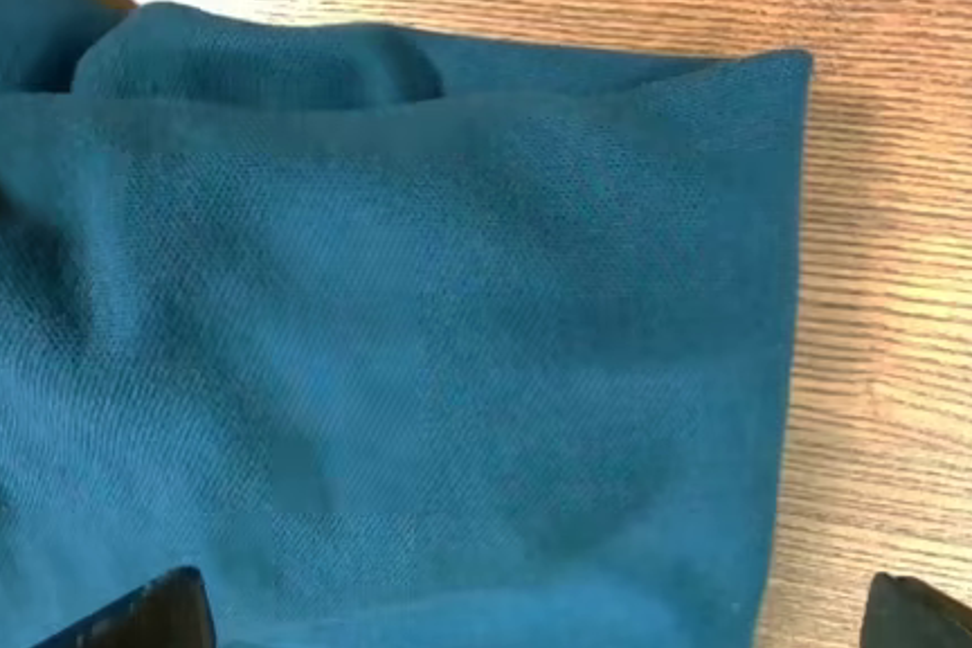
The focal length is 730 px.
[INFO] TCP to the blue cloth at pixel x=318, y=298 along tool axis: 7.1 cm
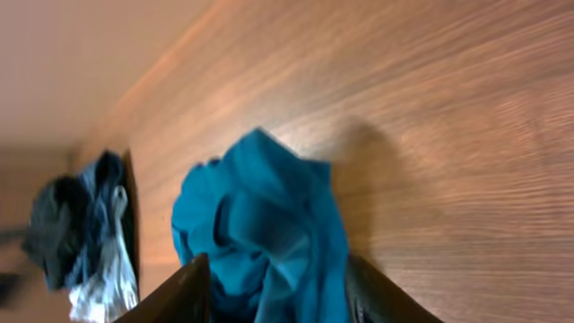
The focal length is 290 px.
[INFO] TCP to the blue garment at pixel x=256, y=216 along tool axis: 11.6 cm
